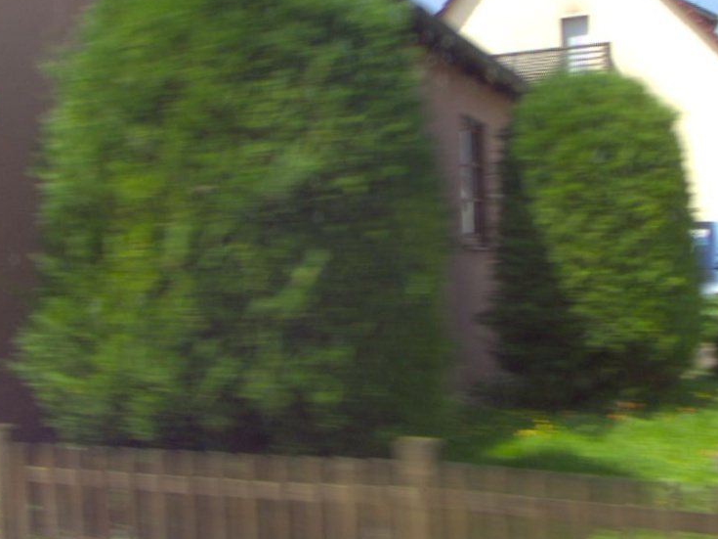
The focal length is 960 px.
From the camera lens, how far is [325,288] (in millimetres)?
4163

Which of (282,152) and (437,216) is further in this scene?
(437,216)

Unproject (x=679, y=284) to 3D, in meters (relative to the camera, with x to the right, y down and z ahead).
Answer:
(2.54, 0.12, 8.10)

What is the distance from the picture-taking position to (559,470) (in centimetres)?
608

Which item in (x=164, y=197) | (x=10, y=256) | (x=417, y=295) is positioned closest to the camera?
(x=164, y=197)

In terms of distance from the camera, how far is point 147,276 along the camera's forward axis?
4.17 metres

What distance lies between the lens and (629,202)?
7991 mm

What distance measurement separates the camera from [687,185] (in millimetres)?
8301

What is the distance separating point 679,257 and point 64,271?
5.54 m

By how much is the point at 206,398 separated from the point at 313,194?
3.19 feet

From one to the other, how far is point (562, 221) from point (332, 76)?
166 inches

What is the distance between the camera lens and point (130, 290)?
13.9 feet

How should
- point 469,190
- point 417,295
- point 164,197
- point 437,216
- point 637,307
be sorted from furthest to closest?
point 469,190
point 637,307
point 437,216
point 417,295
point 164,197

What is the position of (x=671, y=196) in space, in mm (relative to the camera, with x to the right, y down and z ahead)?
(2495, -567, 8163)

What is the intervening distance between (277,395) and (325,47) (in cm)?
150

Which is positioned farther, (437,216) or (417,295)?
(437,216)

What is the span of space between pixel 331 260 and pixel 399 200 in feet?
1.50

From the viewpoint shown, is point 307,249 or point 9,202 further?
point 9,202

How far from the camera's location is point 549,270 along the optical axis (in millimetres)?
8152

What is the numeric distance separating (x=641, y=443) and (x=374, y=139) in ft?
11.9

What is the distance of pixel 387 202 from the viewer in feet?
14.3

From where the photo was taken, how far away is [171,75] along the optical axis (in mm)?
4189

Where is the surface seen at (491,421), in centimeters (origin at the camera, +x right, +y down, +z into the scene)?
(104, 117, 786)
